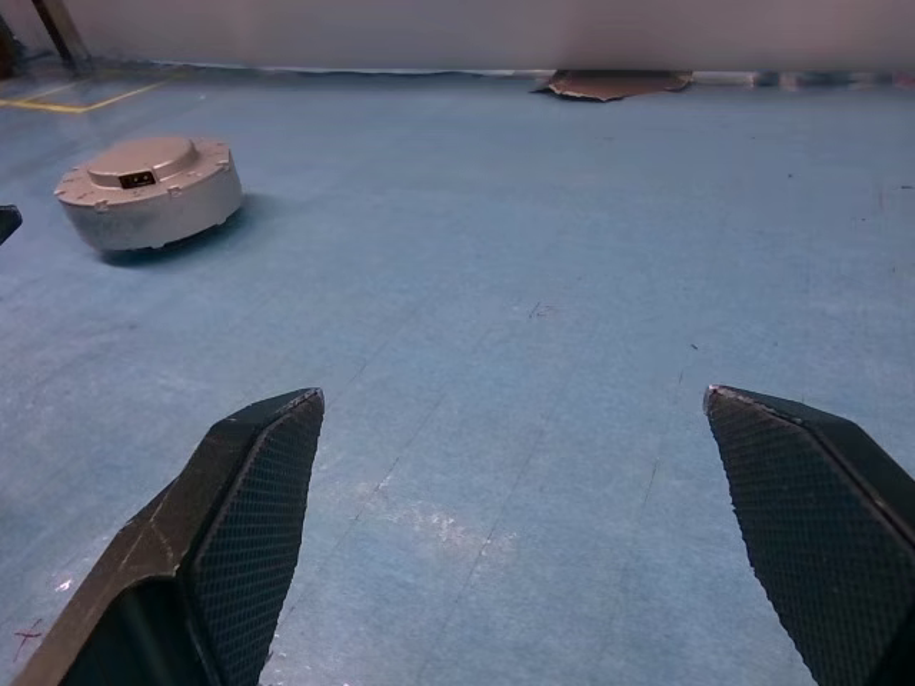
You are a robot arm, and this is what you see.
(1) Estimate the housing's real width, not how big it looks in the image.
Solution: 3.9 inches
(2) How far does the camera sit from the housing?
Solution: 12.5 inches
